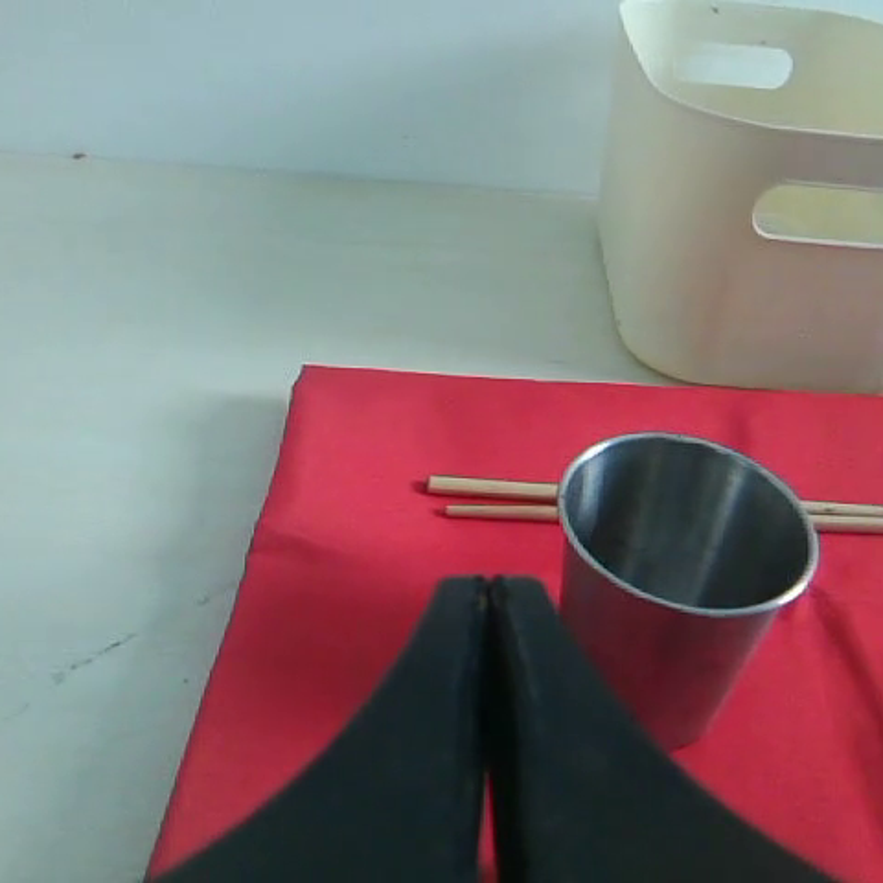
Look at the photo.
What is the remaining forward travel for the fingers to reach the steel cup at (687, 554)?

Close to 17.4 centimetres.

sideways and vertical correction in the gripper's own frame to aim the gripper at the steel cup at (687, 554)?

The in-plane displacement from the gripper axis to the steel cup at (687, 554) amounts to 6.7 centimetres right and 8.8 centimetres down.

